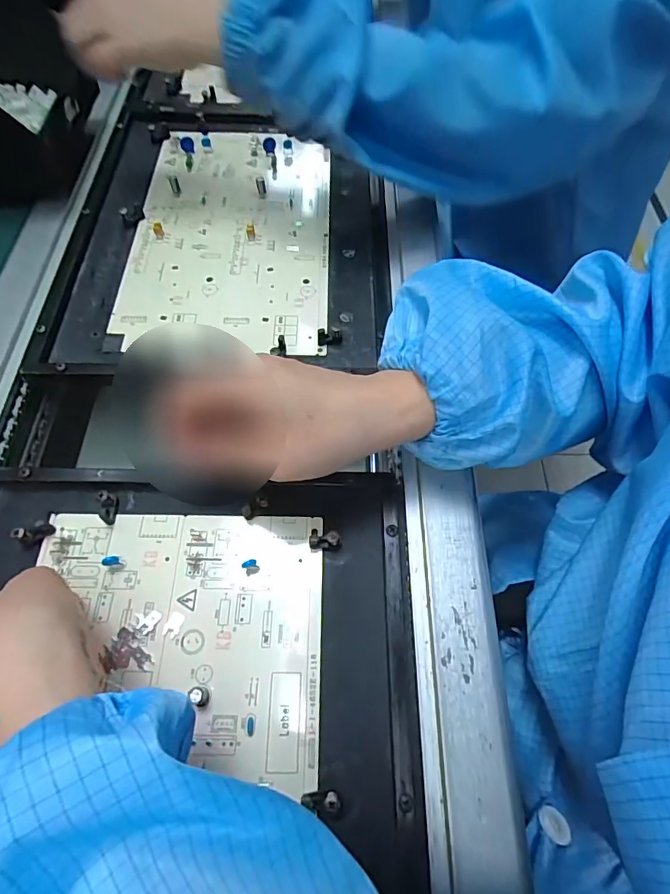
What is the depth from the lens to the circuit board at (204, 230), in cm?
42.3
